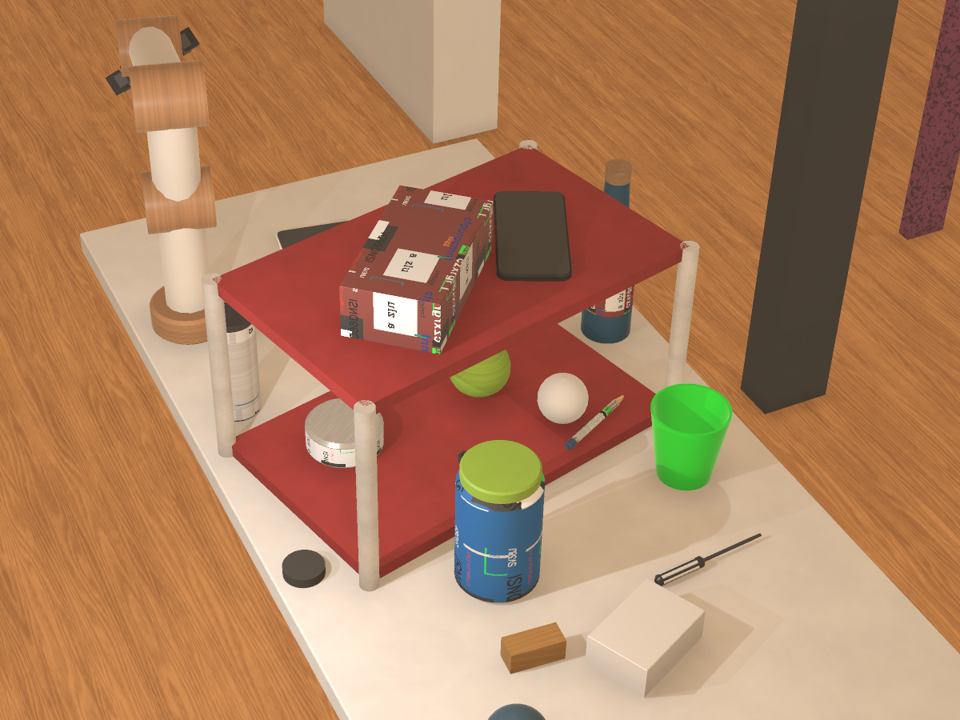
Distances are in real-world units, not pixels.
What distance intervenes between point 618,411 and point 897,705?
1.558 ft

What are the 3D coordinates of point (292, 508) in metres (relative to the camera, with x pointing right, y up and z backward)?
(-0.198, -0.157, -1.836)

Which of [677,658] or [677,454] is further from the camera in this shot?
[677,454]

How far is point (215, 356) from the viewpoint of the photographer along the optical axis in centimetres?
181.8

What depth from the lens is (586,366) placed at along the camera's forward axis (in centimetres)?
202.0

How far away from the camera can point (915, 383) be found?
3.449 m

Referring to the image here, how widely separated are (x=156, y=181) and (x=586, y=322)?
53.1 centimetres

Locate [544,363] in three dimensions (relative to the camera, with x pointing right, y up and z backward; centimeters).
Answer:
(7.5, -0.4, -202.3)

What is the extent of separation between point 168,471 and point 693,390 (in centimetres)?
155.5

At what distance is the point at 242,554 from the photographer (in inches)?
119.45

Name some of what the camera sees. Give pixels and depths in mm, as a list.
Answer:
- box (417,270): 1684 mm
- pencil (593,423): 1925 mm

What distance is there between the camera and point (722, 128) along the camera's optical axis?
4.211 metres

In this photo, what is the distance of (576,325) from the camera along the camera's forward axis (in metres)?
2.108

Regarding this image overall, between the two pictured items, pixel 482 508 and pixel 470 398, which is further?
pixel 470 398

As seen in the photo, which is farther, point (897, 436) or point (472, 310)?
point (897, 436)

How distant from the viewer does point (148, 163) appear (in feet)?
13.230

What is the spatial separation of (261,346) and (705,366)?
5.200ft

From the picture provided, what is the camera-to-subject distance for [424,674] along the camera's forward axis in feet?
5.468
